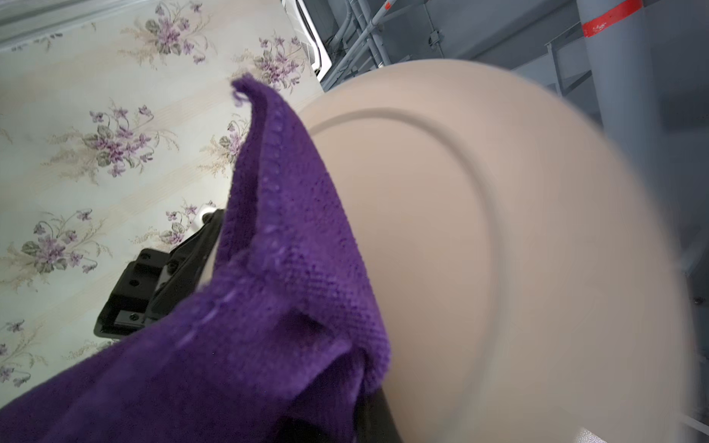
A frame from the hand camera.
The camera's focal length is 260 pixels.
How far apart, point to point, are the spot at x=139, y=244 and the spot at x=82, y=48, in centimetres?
36.0 cm
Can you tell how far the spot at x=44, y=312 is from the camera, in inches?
18.5 in
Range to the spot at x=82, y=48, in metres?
0.460 m
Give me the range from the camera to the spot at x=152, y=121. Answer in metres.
0.516 m
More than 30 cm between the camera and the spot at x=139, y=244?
Yep
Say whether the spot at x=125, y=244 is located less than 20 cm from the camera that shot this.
Nope
